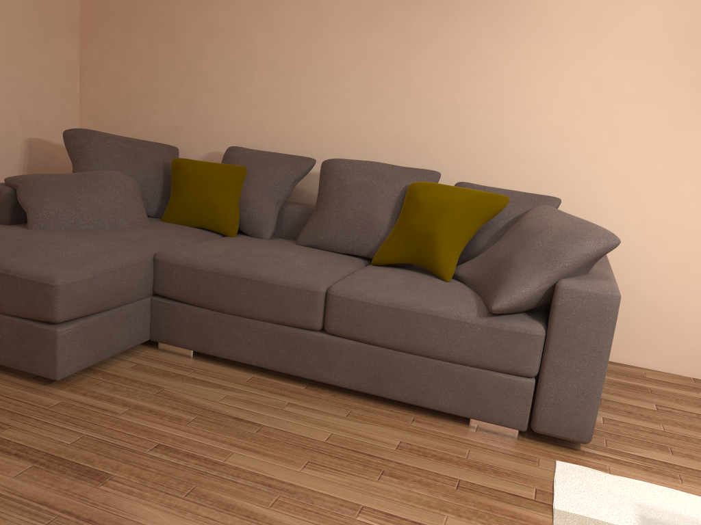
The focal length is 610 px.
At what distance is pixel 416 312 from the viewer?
9.12ft

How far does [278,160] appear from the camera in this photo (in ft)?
13.3

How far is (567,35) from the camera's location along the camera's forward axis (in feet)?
12.1

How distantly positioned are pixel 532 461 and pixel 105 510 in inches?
66.3

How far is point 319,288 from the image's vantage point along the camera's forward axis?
2939mm

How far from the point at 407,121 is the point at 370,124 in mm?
263

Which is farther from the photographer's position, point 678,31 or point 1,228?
point 678,31

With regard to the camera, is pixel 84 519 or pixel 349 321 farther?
pixel 349 321

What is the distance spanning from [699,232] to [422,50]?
6.74 ft

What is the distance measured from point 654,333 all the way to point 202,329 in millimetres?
2760

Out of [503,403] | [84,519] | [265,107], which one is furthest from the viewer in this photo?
[265,107]

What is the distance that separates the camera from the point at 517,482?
2.40 m

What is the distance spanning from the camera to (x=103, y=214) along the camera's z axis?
348 cm

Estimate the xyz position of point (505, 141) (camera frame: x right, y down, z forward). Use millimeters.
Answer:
(1000, -784, 3916)

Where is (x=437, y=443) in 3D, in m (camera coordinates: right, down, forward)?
(0.38, 0.79, 2.64)

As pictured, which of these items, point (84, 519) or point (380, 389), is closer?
point (84, 519)

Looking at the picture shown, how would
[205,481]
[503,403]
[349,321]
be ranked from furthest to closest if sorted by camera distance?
[349,321], [503,403], [205,481]

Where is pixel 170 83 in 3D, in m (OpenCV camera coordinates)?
(-1.38, -1.38, 4.67)

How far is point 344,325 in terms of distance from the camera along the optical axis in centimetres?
292

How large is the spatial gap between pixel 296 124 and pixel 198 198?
0.96m

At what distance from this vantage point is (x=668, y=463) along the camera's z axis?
8.78 feet

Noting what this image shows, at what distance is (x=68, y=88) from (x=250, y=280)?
2.92 m

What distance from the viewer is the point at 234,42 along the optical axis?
4430mm
